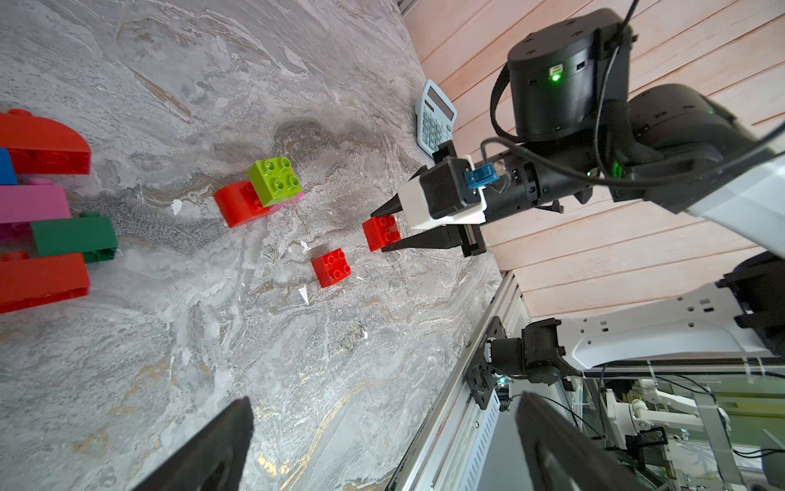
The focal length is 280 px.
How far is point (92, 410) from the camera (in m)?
0.165
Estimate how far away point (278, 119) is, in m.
0.320
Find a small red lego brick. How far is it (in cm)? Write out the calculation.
Pixel: (331, 266)
Endpoints: (317, 275), (346, 262)
Span in the image = √((346 - 317)² + (275 - 262)²) = 32 px
Actual span ≈ 3.4 cm
Depth = focal length · actual span / span in the image = 280 · 3.4 / 32 = 29.8 cm
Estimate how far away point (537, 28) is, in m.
0.578
